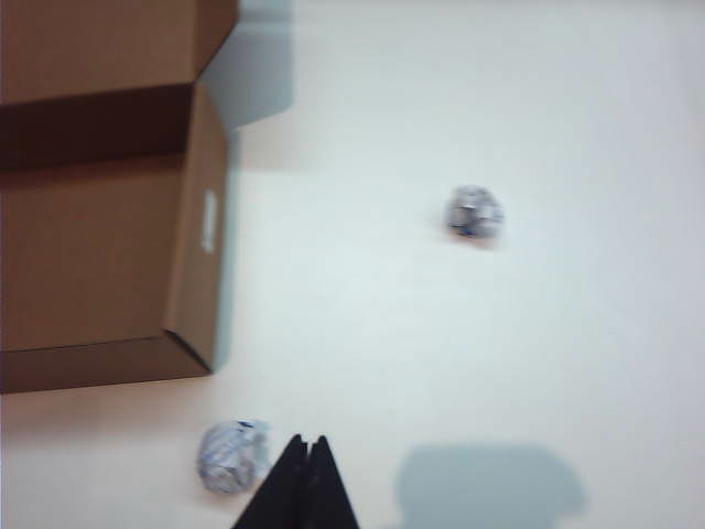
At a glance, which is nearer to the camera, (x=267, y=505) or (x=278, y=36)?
(x=267, y=505)

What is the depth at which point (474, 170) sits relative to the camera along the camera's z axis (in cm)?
36.2

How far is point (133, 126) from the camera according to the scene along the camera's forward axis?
0.364 metres

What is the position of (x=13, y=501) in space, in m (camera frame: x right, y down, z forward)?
(-0.184, 0.128, 0.266)

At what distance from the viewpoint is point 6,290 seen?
336 mm

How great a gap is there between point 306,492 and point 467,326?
0.739 ft

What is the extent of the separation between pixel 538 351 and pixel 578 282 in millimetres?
54

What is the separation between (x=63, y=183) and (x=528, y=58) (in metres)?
0.385

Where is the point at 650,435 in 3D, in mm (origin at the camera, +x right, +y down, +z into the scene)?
(151, 90, 260)

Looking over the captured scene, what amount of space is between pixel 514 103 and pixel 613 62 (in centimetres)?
9.5

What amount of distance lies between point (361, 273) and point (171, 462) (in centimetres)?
15.3

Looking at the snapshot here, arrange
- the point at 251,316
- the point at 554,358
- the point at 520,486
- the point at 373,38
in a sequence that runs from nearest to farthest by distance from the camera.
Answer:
1. the point at 520,486
2. the point at 554,358
3. the point at 251,316
4. the point at 373,38

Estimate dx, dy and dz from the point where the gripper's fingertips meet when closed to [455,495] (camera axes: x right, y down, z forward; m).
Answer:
(0.057, 0.080, 0.157)

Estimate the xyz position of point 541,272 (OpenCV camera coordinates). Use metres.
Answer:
(0.114, 0.006, 0.315)

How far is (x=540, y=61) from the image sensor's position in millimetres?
419

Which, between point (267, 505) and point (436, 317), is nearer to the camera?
point (267, 505)

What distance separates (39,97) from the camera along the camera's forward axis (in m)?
0.351

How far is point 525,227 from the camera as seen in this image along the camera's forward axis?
13.11 inches

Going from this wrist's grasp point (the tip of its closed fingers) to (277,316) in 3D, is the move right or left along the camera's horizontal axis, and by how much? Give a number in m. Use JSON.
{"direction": "left", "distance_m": 0.042}

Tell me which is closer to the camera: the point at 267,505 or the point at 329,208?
the point at 267,505

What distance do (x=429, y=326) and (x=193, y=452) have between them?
5.89 inches

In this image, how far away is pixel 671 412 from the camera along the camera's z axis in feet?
0.871

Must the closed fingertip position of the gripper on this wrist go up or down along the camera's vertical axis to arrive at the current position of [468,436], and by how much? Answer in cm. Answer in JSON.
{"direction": "down", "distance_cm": 5.5}

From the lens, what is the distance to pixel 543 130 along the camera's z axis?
0.378 metres

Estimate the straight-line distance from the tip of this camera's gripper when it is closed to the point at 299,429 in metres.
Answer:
0.189

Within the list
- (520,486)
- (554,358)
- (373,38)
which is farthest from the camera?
(373,38)

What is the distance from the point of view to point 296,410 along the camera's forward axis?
281 millimetres
